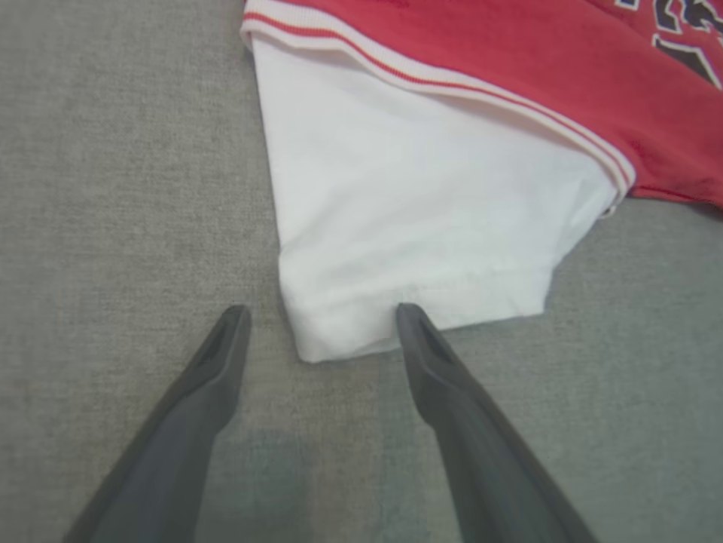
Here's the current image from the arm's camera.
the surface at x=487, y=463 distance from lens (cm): 6.4
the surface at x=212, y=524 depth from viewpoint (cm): 8.6
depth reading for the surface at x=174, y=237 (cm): 10.1
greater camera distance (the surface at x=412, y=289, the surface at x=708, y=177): surface at x=708, y=177
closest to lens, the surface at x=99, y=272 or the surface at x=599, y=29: surface at x=99, y=272
